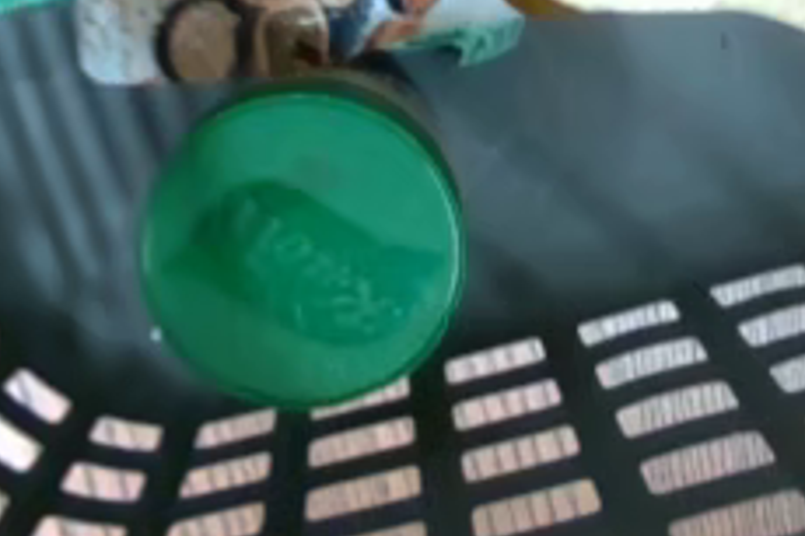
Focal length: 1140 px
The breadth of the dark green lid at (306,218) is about 6.4 cm.
